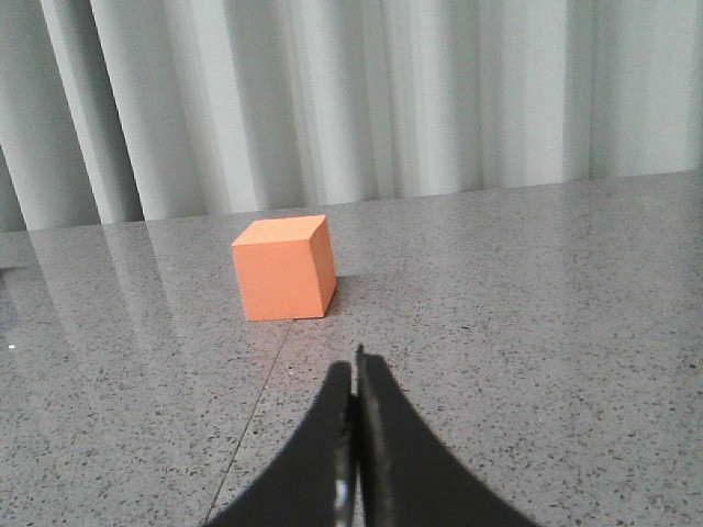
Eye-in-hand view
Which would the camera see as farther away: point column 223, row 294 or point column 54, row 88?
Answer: Point column 54, row 88.
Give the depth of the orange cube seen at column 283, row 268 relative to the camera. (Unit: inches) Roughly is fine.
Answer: 15 in.
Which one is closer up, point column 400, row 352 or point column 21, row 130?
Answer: Point column 400, row 352.
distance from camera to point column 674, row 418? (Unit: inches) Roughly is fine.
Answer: 10 in.
